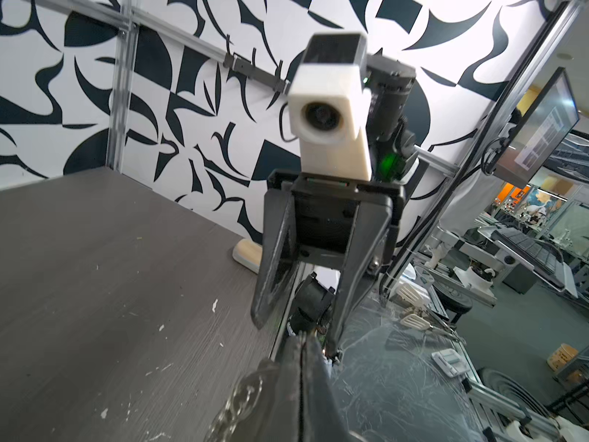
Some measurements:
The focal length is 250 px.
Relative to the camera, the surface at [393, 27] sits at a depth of 23.6 in.
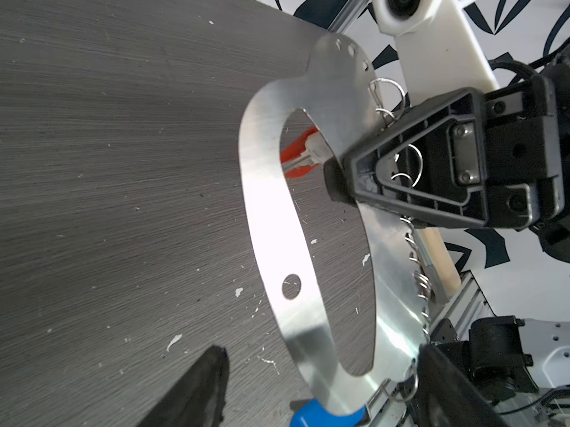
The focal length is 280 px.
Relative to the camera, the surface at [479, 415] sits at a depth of 2.2 in.
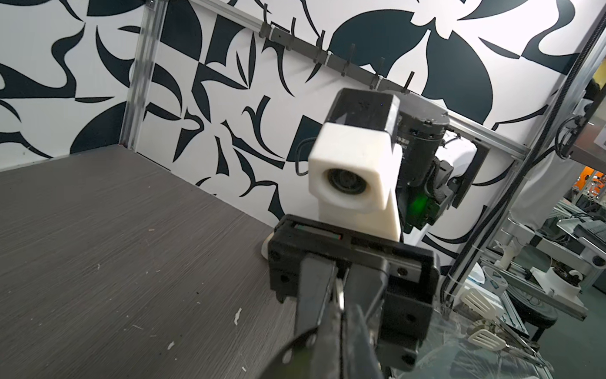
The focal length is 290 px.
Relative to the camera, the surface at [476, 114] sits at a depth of 25.4 in.
